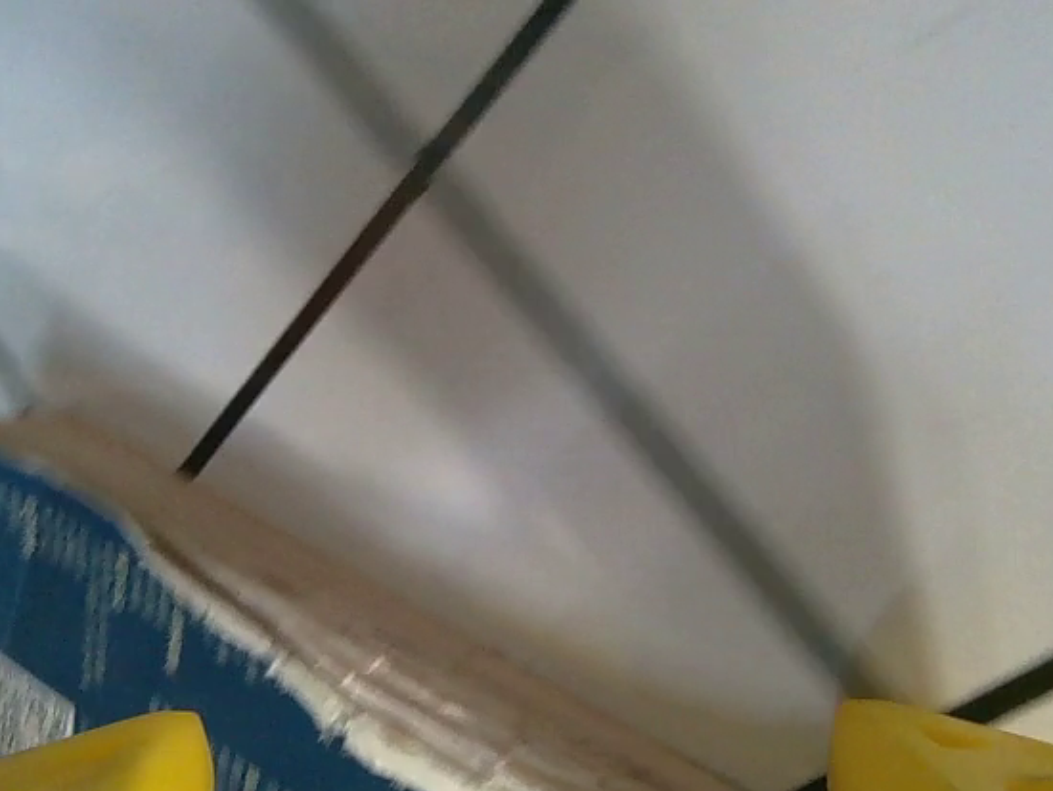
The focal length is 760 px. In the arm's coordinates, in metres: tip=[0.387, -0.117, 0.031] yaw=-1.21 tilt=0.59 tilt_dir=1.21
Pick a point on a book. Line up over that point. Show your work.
Book: at (406, 774)
Spot straight below the gripper: (565, 698)
Gap right in the picture ≈ -0.020 m
Gap up in the picture ≈ -0.012 m
Picture right, in the arm's axes = (cos(yaw), sin(yaw)) = (cos(-1.21), sin(-1.21)) = (0.353, -0.936)
Picture up, in the arm's axes = (-sin(yaw), cos(yaw)) = (0.936, 0.353)
Move = gap right × picture right + gap up × picture up = -0.020 × (0.353, -0.936) + (-0.012) × (0.936, 0.353) = (-0.018, 0.014) m
Target = tip + move = (0.387, -0.117) + (-0.018, 0.014) = (0.369, -0.103) m
Distance to move = √((-0.018)² + 0.014²) = 0.023 m
Lined up before the move (within 0.02 m)? 0.023 ≥ 0.02, so no
